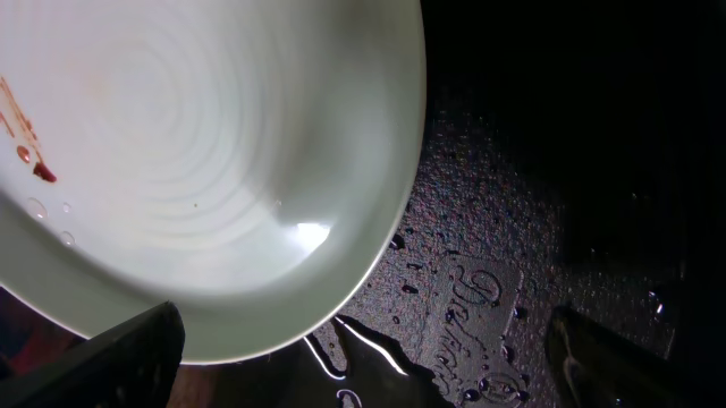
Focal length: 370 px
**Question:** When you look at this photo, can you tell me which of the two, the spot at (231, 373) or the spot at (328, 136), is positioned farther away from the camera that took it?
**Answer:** The spot at (231, 373).

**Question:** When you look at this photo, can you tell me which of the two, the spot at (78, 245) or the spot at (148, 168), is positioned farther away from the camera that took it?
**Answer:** The spot at (78, 245).

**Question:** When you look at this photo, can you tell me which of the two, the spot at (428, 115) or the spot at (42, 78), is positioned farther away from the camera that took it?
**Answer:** The spot at (42, 78).

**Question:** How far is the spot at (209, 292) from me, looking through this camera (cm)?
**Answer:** 14.6 cm.

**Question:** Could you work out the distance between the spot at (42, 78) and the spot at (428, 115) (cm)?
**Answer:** 13.6 cm.

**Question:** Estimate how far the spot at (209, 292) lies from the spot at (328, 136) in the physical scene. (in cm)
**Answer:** 8.2 cm.

